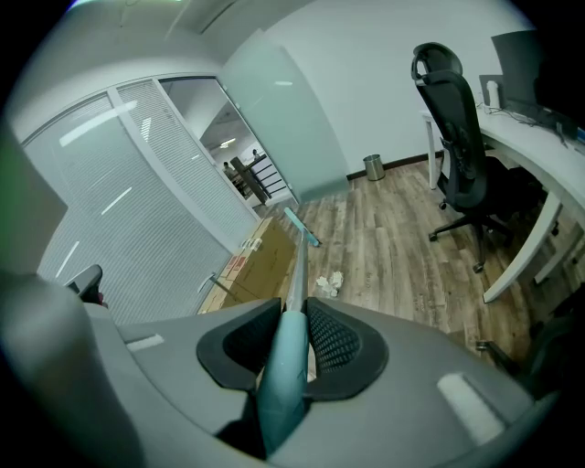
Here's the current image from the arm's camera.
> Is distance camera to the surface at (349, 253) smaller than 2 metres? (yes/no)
yes
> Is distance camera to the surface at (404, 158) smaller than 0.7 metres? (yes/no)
no
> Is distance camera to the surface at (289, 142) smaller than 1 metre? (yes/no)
no
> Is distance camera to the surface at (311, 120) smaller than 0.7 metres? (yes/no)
no
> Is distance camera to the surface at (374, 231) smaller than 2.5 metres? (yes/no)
yes
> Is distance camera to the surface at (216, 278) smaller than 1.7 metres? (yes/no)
yes
